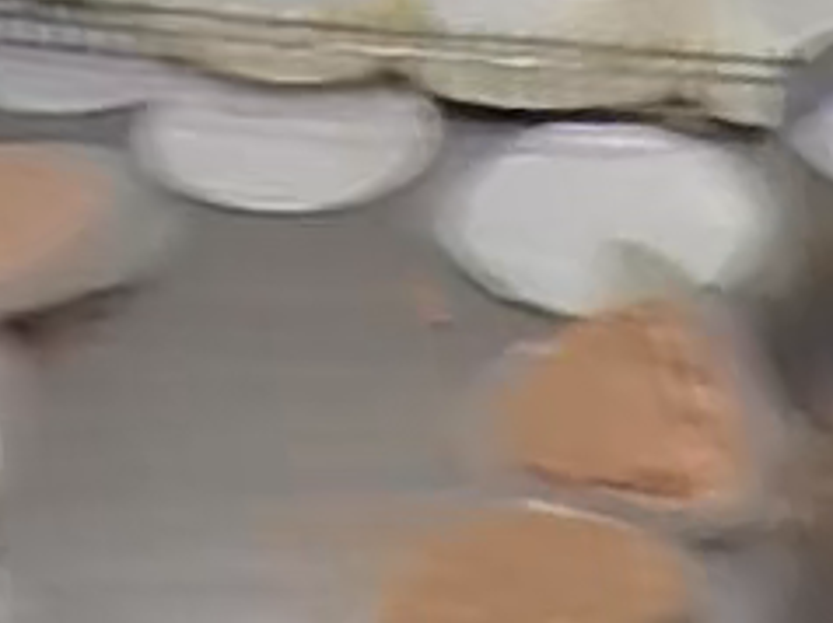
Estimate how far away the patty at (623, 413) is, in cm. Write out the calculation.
Opposite edges: (496, 411), (745, 411)
Physical size ≈ 8.7 cm
Size in pixels = 745 − 496 = 249 px
Focal length ≈ 1960 px
Depth = focal length × physical size ÷ size in pixels = 1960 × 8.7 ÷ 249 = 68.5 cm
